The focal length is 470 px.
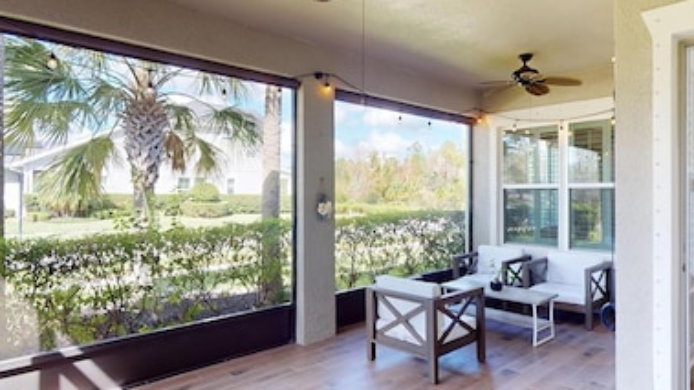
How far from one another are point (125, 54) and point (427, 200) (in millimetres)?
4073

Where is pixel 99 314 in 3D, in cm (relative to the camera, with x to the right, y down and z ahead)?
(-183, 88, 355)

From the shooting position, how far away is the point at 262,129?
15.0ft

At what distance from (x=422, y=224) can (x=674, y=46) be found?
3750 mm

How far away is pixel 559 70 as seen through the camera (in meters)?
5.70

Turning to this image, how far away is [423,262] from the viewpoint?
247 inches

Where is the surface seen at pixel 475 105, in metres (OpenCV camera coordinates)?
(1.84, -1.29, 6.68)

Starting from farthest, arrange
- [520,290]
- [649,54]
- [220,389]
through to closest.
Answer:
[520,290] → [220,389] → [649,54]

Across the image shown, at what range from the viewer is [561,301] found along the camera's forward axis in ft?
16.2

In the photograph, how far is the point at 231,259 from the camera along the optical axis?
4.31m

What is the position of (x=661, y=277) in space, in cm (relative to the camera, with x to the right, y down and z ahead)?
(202, 53, 296)

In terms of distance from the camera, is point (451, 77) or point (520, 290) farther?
point (451, 77)

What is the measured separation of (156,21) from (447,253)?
15.2 ft

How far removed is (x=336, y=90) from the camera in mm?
4959

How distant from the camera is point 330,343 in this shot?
4.60 metres

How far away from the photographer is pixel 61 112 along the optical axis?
3.43 metres

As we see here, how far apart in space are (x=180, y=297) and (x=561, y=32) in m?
4.15

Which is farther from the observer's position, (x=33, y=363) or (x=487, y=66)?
(x=487, y=66)

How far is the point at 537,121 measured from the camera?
6256mm

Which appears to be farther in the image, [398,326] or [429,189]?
[429,189]

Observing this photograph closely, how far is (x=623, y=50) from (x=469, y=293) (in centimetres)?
211

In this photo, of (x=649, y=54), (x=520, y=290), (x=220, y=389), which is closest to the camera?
(x=649, y=54)

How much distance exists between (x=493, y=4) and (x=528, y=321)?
9.83 ft
